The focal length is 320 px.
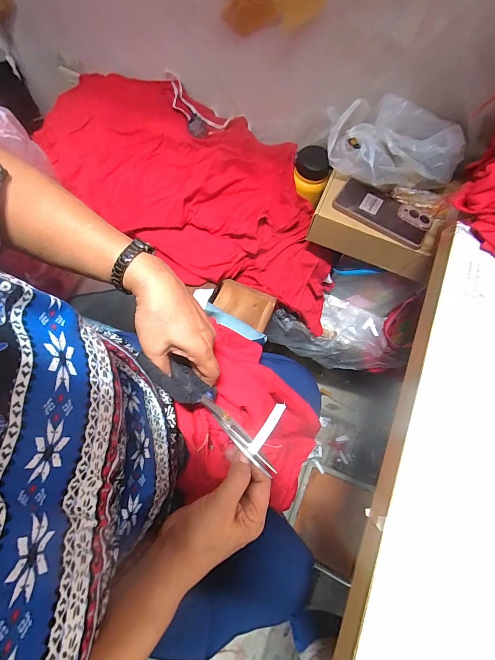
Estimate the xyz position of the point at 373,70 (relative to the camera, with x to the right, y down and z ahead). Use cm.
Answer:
(21.7, -44.5, 54.4)

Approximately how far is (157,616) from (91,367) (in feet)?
0.647

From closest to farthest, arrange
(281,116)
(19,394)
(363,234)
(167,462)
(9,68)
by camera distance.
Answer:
(19,394) < (167,462) < (363,234) < (281,116) < (9,68)

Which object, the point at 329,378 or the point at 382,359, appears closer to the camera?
the point at 382,359

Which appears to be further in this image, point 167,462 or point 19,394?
point 167,462

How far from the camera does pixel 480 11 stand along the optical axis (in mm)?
362

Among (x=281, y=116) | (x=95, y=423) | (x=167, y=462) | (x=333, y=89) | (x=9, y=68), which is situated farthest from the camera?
(x=9, y=68)

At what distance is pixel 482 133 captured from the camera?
0.494 m

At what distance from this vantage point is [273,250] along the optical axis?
25.58 inches

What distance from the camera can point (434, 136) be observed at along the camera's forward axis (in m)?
0.481

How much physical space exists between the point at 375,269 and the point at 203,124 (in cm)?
45.5

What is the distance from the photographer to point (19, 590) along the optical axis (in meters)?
0.161

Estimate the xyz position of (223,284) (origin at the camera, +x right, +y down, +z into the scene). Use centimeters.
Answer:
(-5.2, -9.7, 67.2)

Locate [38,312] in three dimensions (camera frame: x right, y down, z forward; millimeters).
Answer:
(-135, -11, 205)

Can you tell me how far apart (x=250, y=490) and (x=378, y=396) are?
2.855ft

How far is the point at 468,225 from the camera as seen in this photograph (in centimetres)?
40.1

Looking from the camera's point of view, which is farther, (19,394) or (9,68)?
(9,68)

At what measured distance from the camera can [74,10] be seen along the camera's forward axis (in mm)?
693

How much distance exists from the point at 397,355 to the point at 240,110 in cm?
63.7

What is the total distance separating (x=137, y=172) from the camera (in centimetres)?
63.7

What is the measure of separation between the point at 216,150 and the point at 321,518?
36.54 inches

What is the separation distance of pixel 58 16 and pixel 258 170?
0.572 m

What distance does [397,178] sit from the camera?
522mm
